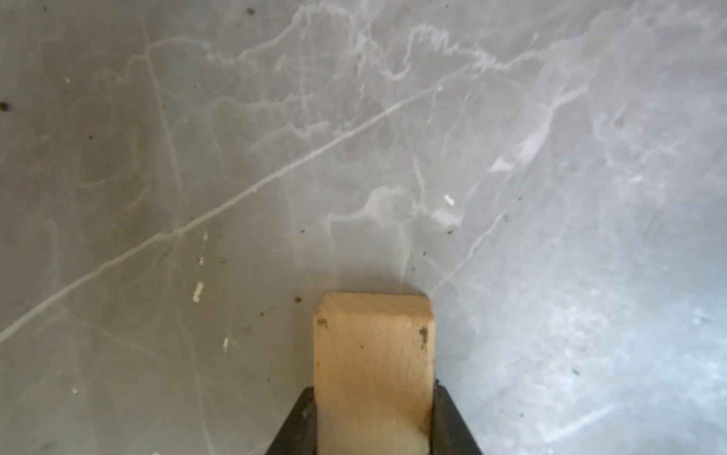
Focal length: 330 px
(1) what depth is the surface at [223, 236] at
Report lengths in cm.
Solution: 10.2
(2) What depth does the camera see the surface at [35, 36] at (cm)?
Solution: 10.1
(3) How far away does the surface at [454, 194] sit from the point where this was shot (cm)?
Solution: 9.1
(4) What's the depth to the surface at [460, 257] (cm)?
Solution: 9.3
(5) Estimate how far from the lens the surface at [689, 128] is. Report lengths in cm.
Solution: 8.1
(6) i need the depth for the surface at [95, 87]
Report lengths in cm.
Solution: 10.1
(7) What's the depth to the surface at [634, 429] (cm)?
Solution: 9.3
